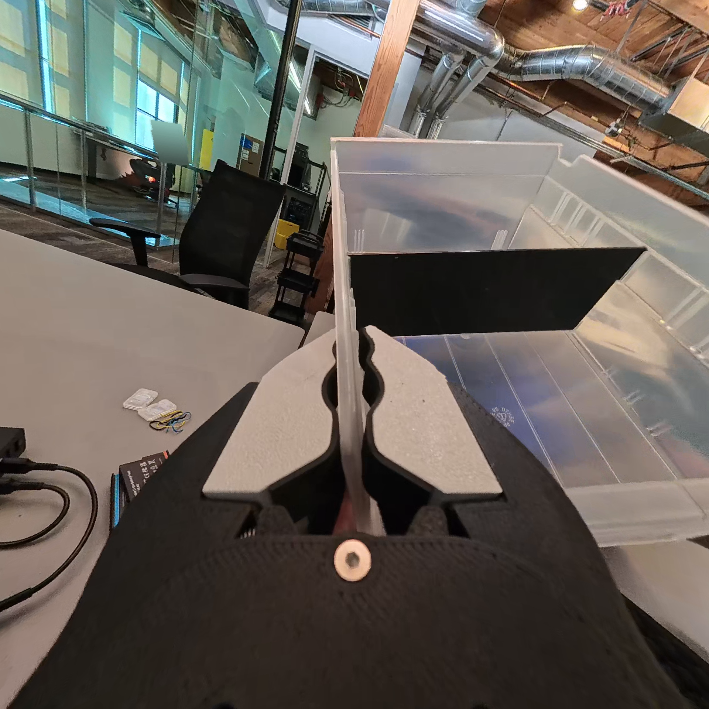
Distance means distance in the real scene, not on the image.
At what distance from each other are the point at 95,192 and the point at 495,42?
540.0 cm

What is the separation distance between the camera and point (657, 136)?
369.5 cm

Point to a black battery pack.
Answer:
[138, 479]

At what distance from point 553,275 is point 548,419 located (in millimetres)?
99

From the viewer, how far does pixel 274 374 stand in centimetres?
9.7

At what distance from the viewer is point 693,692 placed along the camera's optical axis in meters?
0.21

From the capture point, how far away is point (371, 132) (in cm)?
237.2

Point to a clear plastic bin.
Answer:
(575, 383)

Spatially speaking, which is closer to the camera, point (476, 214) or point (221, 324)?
point (476, 214)

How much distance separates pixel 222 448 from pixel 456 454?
0.185ft

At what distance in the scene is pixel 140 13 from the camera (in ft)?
14.31

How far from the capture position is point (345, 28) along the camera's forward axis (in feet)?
10.08

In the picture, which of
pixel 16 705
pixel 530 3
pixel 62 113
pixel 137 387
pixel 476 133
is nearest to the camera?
pixel 16 705

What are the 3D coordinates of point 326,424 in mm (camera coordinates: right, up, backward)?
(-7, -19, -79)

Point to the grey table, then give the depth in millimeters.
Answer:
(96, 326), 466 millimeters

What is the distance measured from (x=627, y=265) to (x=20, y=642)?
1.447 ft

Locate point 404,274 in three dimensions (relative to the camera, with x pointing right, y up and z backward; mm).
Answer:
(33, 53, -198)

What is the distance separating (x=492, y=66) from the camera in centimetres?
253.3

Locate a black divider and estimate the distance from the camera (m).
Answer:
(479, 291), 0.211 m

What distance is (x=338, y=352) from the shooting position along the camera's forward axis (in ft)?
0.35

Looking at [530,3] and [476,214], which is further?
[530,3]
